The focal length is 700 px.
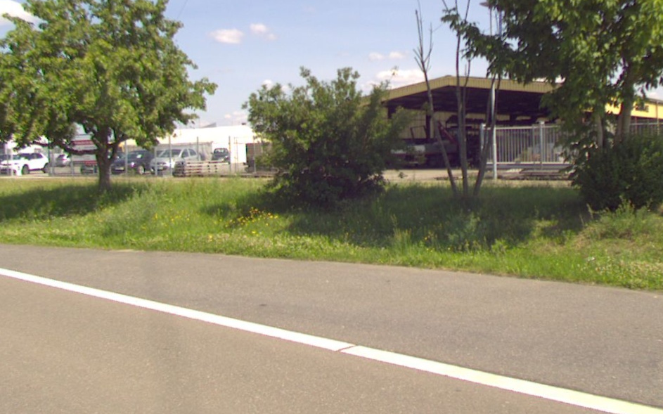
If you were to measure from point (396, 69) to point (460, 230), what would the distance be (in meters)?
5.19

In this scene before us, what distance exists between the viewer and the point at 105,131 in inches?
692

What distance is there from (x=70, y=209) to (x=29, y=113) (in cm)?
270

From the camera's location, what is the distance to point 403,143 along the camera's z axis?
1399 centimetres

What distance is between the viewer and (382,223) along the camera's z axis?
12902mm

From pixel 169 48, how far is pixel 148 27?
2.53 feet

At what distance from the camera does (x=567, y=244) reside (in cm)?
1048

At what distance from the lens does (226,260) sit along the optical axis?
11.5m

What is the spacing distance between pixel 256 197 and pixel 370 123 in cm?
391

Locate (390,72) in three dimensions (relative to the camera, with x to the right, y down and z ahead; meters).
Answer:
(1.27, -2.79, 14.77)

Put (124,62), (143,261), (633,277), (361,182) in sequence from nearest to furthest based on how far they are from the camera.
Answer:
(633,277), (143,261), (361,182), (124,62)

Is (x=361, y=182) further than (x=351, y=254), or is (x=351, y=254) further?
(x=361, y=182)

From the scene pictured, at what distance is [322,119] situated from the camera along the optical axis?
13544mm

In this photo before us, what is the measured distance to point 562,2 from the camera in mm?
9351

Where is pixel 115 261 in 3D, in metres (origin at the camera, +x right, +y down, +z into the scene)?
(-3.50, 0.85, 11.65)

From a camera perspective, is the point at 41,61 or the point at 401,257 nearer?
the point at 401,257

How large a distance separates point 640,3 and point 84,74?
1324cm

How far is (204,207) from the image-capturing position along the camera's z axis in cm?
1607

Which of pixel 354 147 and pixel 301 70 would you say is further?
pixel 354 147

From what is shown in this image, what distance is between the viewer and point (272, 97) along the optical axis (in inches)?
555

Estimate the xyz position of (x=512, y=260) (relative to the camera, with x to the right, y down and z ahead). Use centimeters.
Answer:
(254, 72, 975)

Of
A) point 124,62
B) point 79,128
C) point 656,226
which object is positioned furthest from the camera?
point 79,128

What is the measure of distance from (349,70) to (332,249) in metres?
4.72
